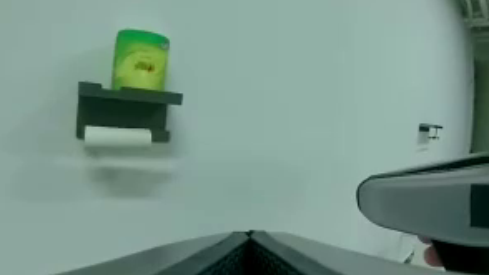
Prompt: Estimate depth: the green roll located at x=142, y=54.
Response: Looks like 38.0 cm.

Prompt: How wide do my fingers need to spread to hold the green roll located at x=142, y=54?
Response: Around 8.8 cm, I'd say.

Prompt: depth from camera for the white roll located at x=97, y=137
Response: Depth: 33.9 cm.

